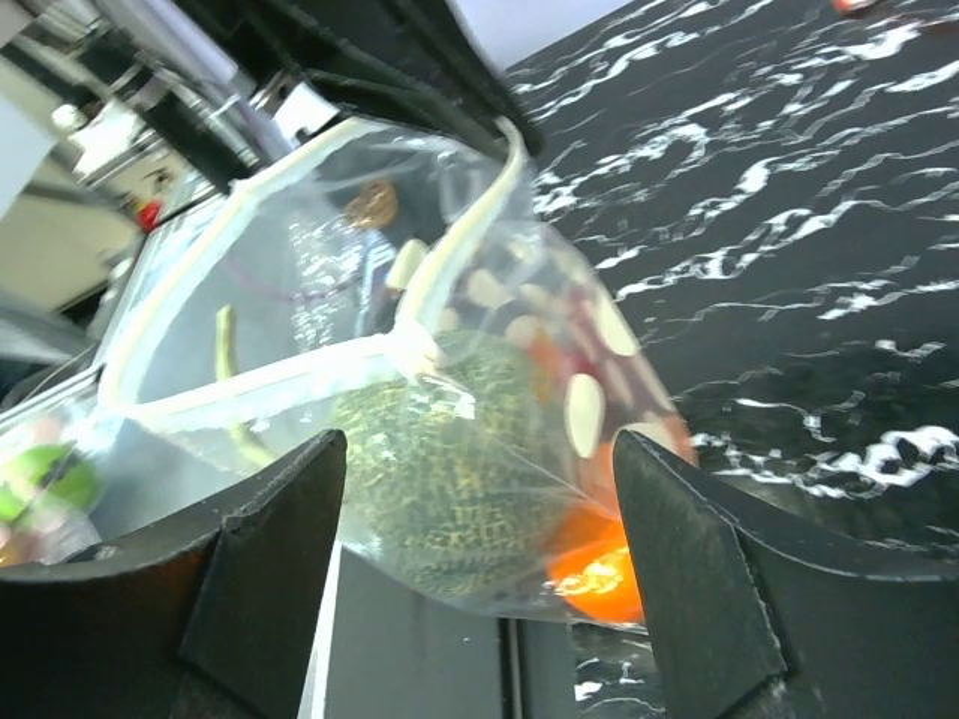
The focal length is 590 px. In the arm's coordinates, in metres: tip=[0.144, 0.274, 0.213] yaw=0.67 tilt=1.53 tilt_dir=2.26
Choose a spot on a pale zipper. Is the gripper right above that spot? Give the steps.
Pale zipper: at (468, 225)
Going straight down, the gripper lands at: (659, 622)
Error right in the image ≈ 0.007 m (measured parallel to the ground, though from here the point appears left of the landing spot)
Error up in the image ≈ 0.057 m
Image right, in the arm's axes = (cos(yaw), sin(yaw)) = (cos(0.67), sin(0.67)) = (0.784, 0.621)
Image up, in the arm's axes = (-sin(yaw), cos(yaw)) = (-0.621, 0.784)
Move = error right × image right + error up × image up = 0.007 × (0.784, 0.621) + 0.057 × (-0.621, 0.784) = (-0.030, 0.049) m
Target = tip + move = (0.144, 0.274) + (-0.030, 0.049) = (0.114, 0.323) m
Length of the move = √((-0.030)² + 0.049²) = 0.057 m
Lined up (within 0.02 m)? 0.057 ≥ 0.02, so no
